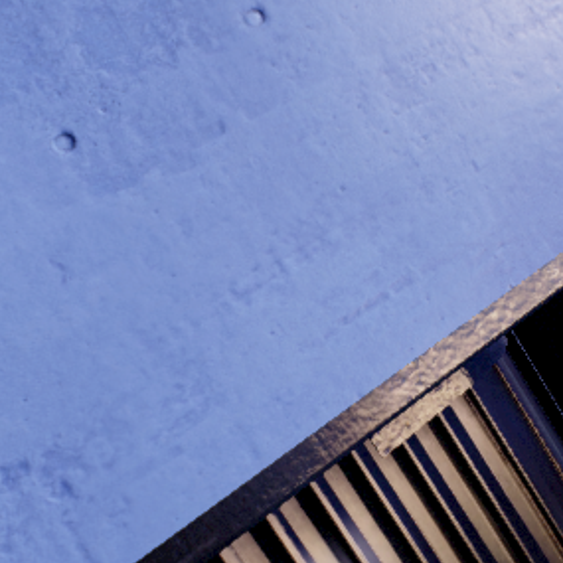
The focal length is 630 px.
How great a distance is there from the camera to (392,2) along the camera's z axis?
1.56 metres

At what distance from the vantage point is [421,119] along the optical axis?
1519 millimetres

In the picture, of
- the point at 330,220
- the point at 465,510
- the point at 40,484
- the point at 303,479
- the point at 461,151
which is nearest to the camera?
the point at 40,484

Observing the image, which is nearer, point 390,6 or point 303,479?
point 303,479

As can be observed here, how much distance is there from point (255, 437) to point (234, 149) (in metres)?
0.61

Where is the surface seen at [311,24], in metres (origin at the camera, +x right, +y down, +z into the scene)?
(0.08, -0.58, 1.50)

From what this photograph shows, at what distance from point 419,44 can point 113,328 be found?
98 centimetres

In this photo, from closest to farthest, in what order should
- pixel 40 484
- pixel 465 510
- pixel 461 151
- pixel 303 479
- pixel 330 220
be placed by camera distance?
1. pixel 40 484
2. pixel 303 479
3. pixel 330 220
4. pixel 461 151
5. pixel 465 510

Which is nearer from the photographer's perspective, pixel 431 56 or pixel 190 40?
pixel 190 40

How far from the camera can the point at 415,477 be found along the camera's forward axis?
5.56ft

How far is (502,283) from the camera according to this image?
1485mm

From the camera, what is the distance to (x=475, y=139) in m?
1.54

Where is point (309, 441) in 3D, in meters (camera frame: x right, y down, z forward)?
(0.07, 0.34, 1.32)

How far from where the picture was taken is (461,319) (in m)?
1.44

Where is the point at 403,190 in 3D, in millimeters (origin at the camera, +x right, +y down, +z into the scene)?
(297, -211, 1474)

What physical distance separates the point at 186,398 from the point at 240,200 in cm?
42

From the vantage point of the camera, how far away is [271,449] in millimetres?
1305

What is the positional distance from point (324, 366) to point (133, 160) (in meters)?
0.56

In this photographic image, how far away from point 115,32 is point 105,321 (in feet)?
1.92

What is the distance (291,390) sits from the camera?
4.38 feet

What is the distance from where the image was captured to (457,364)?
1.41 m

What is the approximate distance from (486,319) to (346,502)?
62cm
